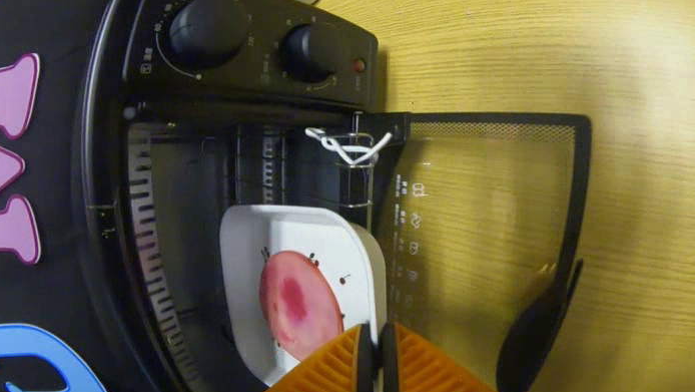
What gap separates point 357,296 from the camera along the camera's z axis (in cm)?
17.1

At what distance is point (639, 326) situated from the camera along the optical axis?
12.6cm

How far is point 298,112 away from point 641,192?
0.668 ft

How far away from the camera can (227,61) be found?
136 millimetres

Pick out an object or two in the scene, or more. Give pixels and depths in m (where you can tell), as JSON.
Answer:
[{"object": "open glass door", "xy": [485, 223]}, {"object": "plate", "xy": [335, 243], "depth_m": 0.182}, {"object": "food", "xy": [300, 303]}, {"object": "table", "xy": [685, 121]}, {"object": "oven", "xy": [235, 153]}, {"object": "ribbed wall", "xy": [149, 254], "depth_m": 0.198}]

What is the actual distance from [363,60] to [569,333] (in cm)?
25.1

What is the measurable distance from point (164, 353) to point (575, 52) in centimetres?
30.5

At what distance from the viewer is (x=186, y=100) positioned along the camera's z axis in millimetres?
133

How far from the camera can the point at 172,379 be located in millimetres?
142

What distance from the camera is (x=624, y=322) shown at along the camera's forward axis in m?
0.13

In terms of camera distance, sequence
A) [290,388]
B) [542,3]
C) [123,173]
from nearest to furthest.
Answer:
[290,388] < [123,173] < [542,3]

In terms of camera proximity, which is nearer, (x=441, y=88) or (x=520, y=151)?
(x=520, y=151)

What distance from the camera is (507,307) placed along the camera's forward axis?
0.629 feet

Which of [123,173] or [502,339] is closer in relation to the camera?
[123,173]

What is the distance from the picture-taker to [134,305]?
0.12 meters

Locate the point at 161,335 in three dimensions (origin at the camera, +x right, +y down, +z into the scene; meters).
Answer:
(-0.104, 0.086, 0.143)

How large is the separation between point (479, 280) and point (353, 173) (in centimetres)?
11.9

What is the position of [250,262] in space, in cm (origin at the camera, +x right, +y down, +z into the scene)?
(-7.6, 5.8, 24.3)
